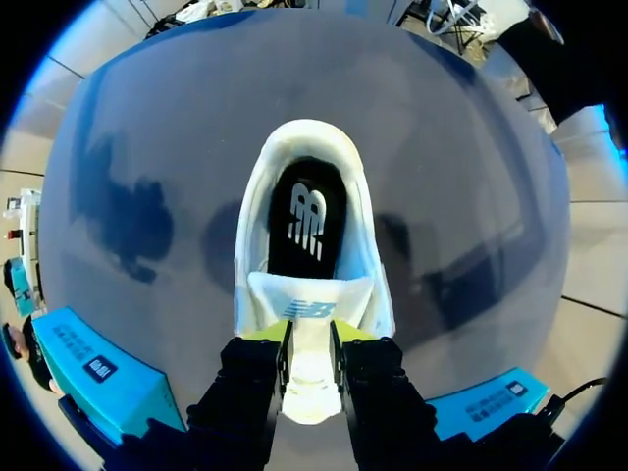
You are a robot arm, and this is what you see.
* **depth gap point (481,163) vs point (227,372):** 5.9 inches
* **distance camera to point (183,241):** 8.0 inches
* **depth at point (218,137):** 7.8 inches
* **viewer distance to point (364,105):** 8.0 inches
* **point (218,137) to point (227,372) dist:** 9.0 inches
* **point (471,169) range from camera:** 8.4 inches
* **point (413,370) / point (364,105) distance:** 13.9 inches
